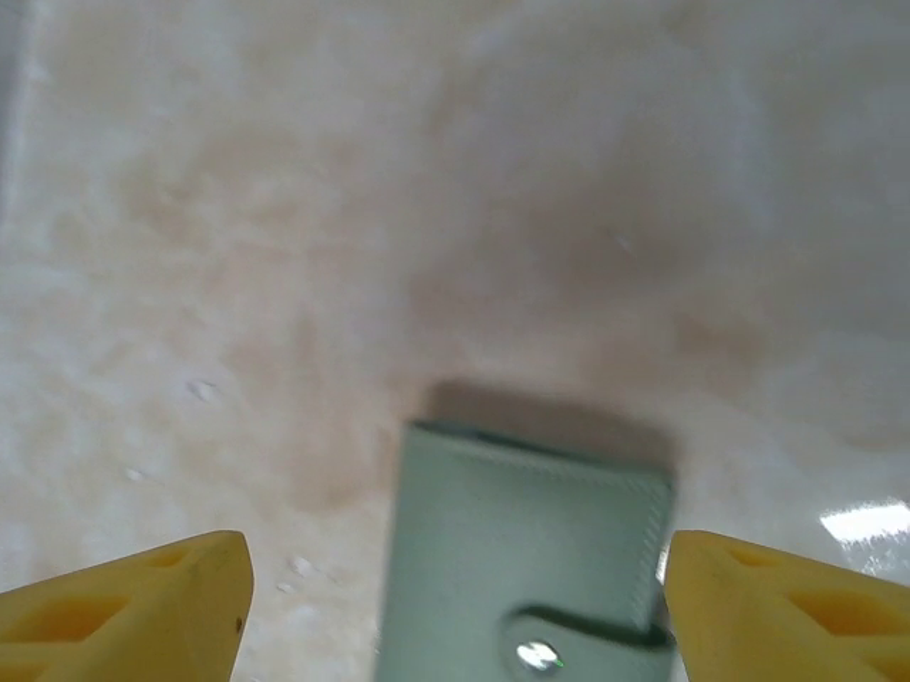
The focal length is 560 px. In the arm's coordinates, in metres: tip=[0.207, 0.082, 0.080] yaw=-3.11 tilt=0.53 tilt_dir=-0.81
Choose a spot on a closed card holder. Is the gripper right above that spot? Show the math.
Closed card holder: at (519, 519)
Where the gripper would land: (539, 465)
Gap right in the picture ≈ -0.006 m
Gap up in the picture ≈ -0.016 m
Picture right, in the arm's axes = (cos(yaw), sin(yaw)) = (cos(-3.11), sin(-3.11)) = (-1.000, -0.032)
Picture up, in the arm's axes = (-sin(yaw), cos(yaw)) = (0.032, -1.000)
Move = gap right × picture right + gap up × picture up = -0.006 × (-1.000, -0.032) + (-0.016) × (0.032, -1.000) = (0.005, 0.016) m
Goal = tip + move = (0.207, 0.082) + (0.005, 0.016) = (0.212, 0.098) m
Distance to move = √(0.005² + 0.016²) = 0.017 m
Lined up (within 0.02 m)? 0.017 < 0.02, so yes
